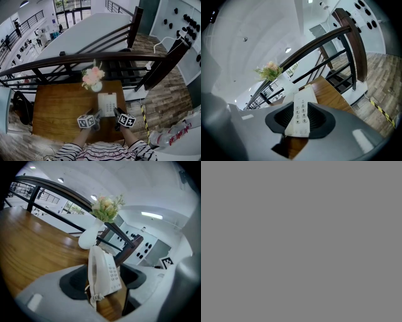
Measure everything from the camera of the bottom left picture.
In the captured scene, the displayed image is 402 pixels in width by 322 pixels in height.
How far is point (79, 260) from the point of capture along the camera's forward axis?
26.3 centimetres

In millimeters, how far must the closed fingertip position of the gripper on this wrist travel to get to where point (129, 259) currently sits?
3952

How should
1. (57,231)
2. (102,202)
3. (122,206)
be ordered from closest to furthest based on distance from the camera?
(102,202) < (57,231) < (122,206)

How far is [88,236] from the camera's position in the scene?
0.31 m

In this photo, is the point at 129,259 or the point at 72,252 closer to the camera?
the point at 72,252

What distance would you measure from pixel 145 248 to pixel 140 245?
1.391ft

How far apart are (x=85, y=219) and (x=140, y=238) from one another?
6.816 feet

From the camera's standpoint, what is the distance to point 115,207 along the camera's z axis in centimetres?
19.8

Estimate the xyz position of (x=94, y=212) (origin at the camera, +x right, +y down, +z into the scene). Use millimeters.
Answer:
(-45, -170, 251)

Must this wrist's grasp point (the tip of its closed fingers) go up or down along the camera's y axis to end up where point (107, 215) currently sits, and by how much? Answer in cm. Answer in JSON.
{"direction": "up", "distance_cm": 19.2}

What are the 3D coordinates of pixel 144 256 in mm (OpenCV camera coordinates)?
(2863, 1005, 2453)

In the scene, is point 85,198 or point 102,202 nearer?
point 102,202

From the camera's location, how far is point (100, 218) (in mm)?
267

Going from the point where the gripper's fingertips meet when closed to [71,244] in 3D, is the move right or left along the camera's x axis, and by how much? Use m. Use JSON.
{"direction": "left", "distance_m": 0.232}

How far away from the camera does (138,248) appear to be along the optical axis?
9.558 ft

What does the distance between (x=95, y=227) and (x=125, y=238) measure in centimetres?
67.4

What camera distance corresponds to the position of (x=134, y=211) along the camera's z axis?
2.92 metres

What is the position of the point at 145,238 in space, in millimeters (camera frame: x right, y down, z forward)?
(3182, -256, 2690)

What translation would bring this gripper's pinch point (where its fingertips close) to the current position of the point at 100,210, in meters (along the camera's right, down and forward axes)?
(-0.017, -0.216, 0.113)

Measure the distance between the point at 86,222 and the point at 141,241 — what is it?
2074 millimetres

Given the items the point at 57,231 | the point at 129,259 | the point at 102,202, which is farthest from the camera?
the point at 129,259

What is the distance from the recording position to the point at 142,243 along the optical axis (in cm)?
279.8

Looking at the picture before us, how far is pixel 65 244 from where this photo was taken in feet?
0.91

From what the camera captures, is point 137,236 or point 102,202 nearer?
point 102,202

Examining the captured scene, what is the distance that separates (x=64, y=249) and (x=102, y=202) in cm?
33.9

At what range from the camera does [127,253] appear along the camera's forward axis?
3.906 feet

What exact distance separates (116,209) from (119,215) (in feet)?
13.67
